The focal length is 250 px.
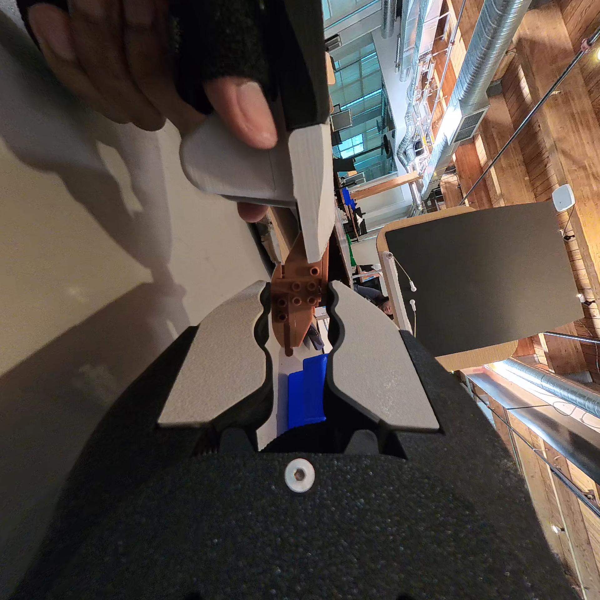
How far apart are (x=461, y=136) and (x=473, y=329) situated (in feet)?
15.57

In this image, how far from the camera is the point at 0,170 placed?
0.09 meters

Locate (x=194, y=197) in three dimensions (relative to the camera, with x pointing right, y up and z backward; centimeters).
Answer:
(-8.5, 8.2, -20.3)

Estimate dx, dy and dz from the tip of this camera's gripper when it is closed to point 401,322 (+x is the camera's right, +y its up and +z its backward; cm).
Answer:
(21.3, -5.5, -38.4)

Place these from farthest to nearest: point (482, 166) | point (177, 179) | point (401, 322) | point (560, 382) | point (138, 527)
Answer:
point (482, 166) → point (560, 382) → point (401, 322) → point (177, 179) → point (138, 527)

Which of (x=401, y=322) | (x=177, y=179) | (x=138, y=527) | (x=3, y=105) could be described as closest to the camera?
(x=138, y=527)

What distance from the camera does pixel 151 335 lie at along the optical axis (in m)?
0.14

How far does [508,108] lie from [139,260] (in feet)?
18.50

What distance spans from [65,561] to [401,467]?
61 millimetres

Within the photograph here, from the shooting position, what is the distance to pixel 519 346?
472.8 cm

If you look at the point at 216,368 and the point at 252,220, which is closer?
the point at 216,368

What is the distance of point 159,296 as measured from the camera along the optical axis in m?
0.15

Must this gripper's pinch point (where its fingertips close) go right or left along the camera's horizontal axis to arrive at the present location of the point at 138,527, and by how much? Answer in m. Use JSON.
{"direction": "left", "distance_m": 0.027}

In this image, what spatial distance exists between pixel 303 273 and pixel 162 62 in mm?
102

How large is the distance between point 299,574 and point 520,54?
15.319 feet

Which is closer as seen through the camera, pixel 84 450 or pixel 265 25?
pixel 84 450

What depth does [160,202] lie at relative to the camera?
16.6 centimetres

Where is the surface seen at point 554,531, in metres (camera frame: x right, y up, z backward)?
(4.854, -4.402, -4.795)

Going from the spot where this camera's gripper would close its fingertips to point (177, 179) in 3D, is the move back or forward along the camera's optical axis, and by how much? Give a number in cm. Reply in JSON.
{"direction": "forward", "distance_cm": 4.3}

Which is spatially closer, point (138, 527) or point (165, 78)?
point (138, 527)

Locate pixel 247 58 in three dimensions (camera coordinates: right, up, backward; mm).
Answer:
(-16, 75, -78)

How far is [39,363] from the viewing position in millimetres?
91

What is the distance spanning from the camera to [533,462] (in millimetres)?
4809

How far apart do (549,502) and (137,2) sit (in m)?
7.79

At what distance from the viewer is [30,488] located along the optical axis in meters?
0.08

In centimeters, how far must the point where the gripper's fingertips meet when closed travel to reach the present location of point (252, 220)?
4.7

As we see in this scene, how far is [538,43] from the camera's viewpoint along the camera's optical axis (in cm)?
272.2
